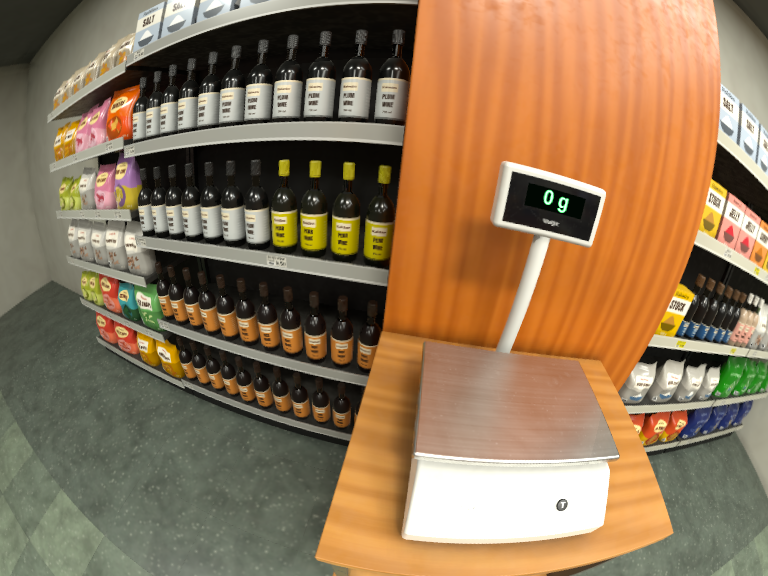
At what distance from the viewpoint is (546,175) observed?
0.355 metres

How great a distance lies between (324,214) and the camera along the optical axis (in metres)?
0.801

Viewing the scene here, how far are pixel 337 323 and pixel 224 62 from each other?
1242mm

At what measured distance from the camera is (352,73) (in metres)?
0.587

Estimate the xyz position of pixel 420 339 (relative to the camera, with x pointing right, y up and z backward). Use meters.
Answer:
(0.086, -0.121, -0.676)

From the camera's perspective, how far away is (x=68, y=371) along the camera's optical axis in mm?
1207

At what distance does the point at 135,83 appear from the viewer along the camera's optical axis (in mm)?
768

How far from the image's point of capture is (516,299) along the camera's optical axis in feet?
1.531

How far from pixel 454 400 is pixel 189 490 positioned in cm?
138.4

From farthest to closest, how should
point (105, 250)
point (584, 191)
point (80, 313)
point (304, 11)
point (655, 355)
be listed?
point (80, 313), point (655, 355), point (105, 250), point (304, 11), point (584, 191)

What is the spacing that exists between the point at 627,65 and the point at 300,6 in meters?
0.777

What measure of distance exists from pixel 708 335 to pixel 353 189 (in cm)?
173.8

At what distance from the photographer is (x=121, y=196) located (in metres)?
0.851

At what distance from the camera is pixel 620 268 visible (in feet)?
1.722

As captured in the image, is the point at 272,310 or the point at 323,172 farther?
the point at 323,172

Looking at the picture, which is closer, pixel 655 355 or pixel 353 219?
pixel 353 219

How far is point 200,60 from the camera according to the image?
0.783 m

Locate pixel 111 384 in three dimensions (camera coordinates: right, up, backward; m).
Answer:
(-1.832, -0.649, -1.281)

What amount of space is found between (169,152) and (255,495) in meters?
1.760

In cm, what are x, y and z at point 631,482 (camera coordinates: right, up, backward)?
(45.6, -35.9, -31.3)

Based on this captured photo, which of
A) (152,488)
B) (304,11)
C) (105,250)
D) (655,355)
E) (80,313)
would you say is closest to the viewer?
(304,11)

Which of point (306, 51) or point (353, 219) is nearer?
point (353, 219)

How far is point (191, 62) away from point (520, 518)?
1355mm
